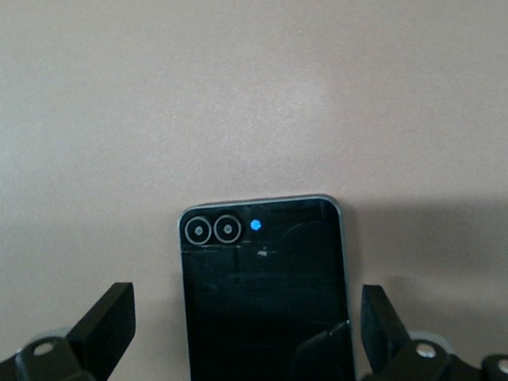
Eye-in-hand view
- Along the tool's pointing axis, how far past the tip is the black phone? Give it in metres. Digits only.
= 0.011
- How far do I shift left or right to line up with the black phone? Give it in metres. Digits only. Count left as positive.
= -0.006
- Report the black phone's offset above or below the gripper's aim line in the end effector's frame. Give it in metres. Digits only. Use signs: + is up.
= +0.010
